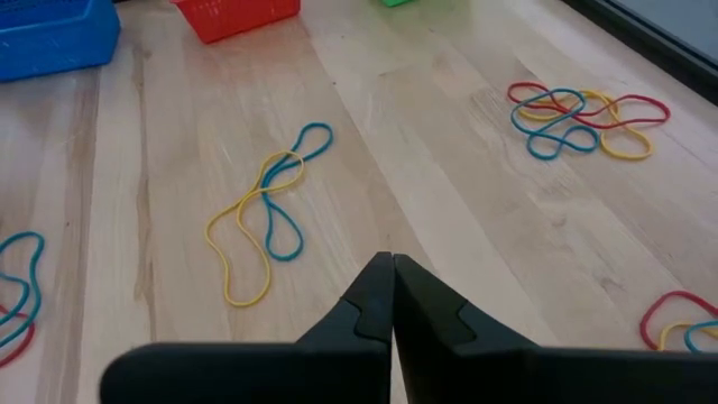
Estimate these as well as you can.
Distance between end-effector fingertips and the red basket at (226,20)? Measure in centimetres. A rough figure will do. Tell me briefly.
The red basket at (226,20) is 41 cm away.
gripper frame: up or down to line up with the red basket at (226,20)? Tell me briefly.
It's up in the gripper's frame.
